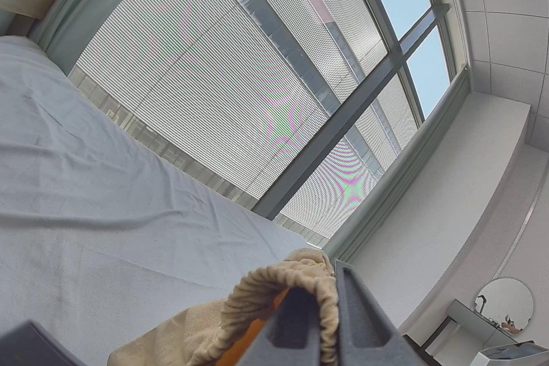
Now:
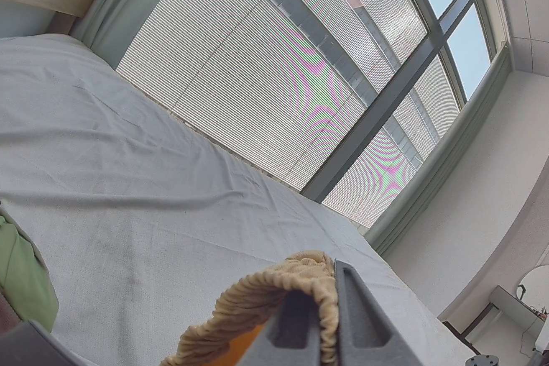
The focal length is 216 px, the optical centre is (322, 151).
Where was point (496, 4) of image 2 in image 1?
[458, 27]
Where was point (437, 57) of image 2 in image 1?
[396, 76]
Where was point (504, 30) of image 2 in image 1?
[465, 53]
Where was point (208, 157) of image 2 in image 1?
[152, 172]
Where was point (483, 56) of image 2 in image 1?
[443, 78]
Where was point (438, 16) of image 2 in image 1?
[399, 37]
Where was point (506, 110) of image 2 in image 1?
[463, 129]
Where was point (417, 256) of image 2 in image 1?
[373, 271]
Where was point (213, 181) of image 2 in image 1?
[152, 200]
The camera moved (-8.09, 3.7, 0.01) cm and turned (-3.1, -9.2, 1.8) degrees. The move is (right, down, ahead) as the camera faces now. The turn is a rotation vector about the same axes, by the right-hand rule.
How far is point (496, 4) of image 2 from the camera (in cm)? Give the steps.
In image 1: (458, 27)
Lens distortion: too large to triangulate
Depth ~ 154.4 cm
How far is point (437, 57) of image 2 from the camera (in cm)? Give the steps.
In image 1: (396, 76)
Lens distortion: too large to triangulate
Depth ~ 161.7 cm
